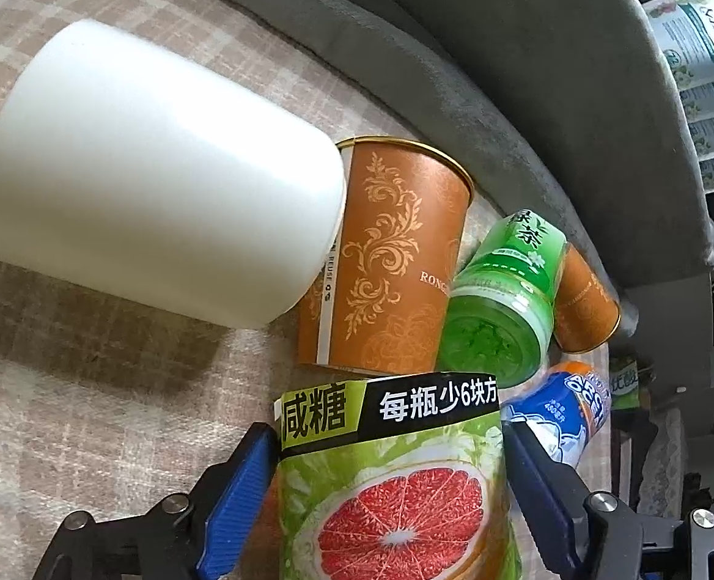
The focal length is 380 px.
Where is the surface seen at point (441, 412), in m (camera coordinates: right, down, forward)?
(0.022, 0.031, 0.092)

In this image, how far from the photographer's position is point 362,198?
0.421ft

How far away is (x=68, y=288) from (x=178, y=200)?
6.8cm

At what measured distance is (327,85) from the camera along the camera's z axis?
0.697 ft

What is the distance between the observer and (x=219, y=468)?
88 millimetres

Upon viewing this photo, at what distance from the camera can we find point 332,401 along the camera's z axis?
0.317 feet

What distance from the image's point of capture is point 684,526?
4.9 cm

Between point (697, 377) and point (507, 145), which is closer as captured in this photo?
point (507, 145)

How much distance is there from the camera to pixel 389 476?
0.279 ft

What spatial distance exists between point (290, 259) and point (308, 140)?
0.034 metres

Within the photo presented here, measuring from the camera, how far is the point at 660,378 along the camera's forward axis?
0.728 m

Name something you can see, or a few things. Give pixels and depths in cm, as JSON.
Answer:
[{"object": "grapefruit green tea cup", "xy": [398, 527], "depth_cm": 7.9}, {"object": "white cup", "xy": [153, 197], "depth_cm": 7.3}, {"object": "orange patterned cup", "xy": [392, 264], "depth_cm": 12.7}]

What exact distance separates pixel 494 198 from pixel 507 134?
6.2 cm

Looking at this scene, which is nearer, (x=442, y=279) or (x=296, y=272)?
(x=296, y=272)

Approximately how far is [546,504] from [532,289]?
13.1cm

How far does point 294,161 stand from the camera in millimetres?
94

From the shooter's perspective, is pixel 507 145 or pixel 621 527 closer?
pixel 621 527

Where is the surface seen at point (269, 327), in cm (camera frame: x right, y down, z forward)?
(-3.6, 1.5, 15.2)
